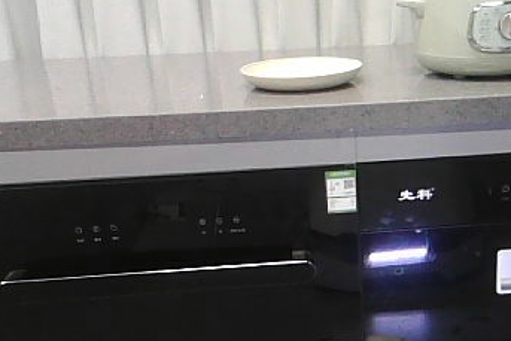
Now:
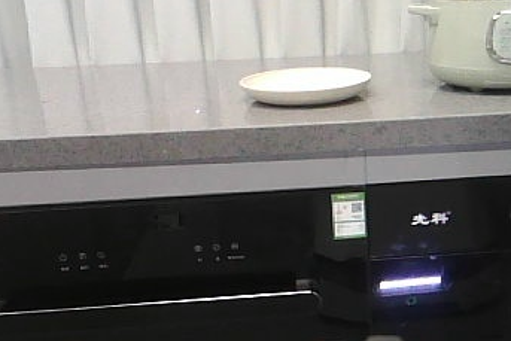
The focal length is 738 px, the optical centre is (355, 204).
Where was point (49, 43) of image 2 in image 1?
[59, 37]
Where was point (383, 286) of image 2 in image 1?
[373, 258]
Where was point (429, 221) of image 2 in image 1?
[415, 196]
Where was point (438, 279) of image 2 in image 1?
[424, 251]
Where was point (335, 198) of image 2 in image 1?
[329, 176]
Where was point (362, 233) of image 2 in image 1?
[353, 207]
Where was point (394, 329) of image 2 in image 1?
[382, 298]
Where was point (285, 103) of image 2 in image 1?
[282, 89]
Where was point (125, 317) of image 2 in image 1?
[136, 285]
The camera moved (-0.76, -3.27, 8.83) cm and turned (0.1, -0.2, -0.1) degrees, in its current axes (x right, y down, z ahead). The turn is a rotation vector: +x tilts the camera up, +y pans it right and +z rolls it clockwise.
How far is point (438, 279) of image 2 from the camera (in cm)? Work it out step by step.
In image 1: (424, 251)
Lens distortion: small
Corrected for the turn = (424, 251) rotated by (-0.1, 0.2, 0.1) degrees = (427, 252)
Shift in y = 252 - 279 = -27 px
Pixels from centre = 252 - 204 = 48 px
Depth = (focal length · move down - pixels from centre · move ahead) / shift = (738 · (-3.27) - 48 · 8.83) / (-27) = (-2413.26 - 423.84) / (-27) = -2837.1 / (-27) = 105.1 cm
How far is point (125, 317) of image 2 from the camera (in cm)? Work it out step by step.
In image 1: (136, 285)
Lens distortion: small
Corrected for the turn = (136, 285) rotated by (-0.1, 0.2, 0.1) degrees = (139, 286)
Shift in y = 286 - 317 = -31 px
Pixels from centre = 286 - 204 = 82 px
Depth = (focal length · move down - pixels from centre · move ahead) / shift = (738 · (-3.27) - 82 · 8.83) / (-31) = (-2413.26 - 724.06) / (-31) = -3137.32 / (-31) = 101.2 cm
